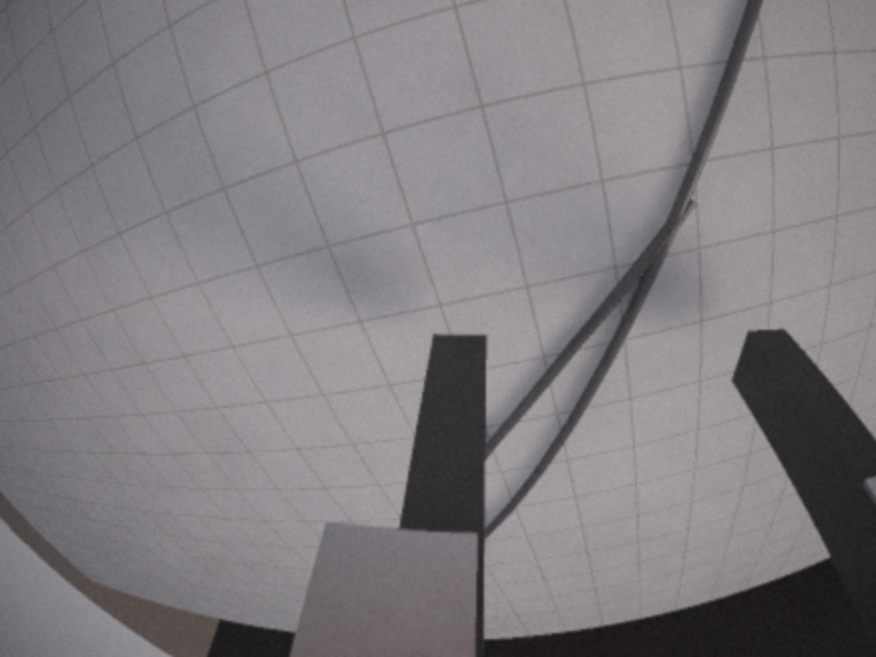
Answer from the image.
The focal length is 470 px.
Prompt: To get my fingers lined up with the point at (738, 292), which way and how far do I move sideways? Tell me briefly.
Response: 39mm right.

Prompt: How far must the end effector travel sideways and vertically to aim directly at the point at (533, 189)? Tell me briefly.
Response: Correction is 23mm left and 39mm up.

Prompt: I want to point straight at the point at (629, 163). In my camera view, up or down? Tell me briefly.
Response: Up, toward the point at (629, 163).

Prompt: From where this photo was taken, how far away is the point at (738, 292)? Tell me briefly.
Response: 124mm.

Prompt: If we only count the gripper's forward direction, how far is the point at (629, 163) from the fingertips? Tell me briefly.
Response: 17mm ahead.

